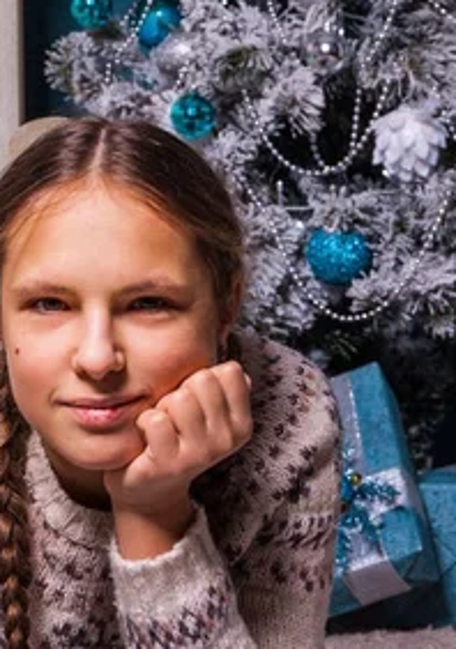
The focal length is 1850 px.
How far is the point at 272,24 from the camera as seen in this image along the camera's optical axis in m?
2.24

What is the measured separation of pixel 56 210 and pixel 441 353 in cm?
136

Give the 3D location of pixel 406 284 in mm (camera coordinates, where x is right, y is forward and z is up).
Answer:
(212, 2200, 48)

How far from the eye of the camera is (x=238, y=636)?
114cm

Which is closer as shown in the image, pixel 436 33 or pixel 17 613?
pixel 17 613

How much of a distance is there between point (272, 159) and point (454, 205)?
272 millimetres

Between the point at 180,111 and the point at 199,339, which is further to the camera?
the point at 180,111

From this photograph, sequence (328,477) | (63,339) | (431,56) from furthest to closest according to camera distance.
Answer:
(431,56), (328,477), (63,339)

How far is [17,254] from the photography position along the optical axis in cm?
110

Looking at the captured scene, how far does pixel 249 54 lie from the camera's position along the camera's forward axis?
221 centimetres

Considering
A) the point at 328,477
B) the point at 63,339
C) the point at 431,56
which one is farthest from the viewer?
the point at 431,56

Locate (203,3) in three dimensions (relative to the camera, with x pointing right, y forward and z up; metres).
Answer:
(-0.03, 2.28, 0.40)

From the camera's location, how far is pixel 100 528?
1.19 m

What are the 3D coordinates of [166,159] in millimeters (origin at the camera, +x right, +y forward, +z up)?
(-38, 1141, 102)

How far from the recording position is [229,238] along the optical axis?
1.15 m

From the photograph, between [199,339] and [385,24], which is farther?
[385,24]

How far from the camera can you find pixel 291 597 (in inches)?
49.3

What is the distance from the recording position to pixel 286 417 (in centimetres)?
127

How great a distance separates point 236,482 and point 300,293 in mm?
1022

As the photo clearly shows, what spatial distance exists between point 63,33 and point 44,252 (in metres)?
1.84

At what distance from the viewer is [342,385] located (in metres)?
2.19

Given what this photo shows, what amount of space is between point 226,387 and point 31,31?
1.87m

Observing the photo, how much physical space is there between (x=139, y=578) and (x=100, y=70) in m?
1.48
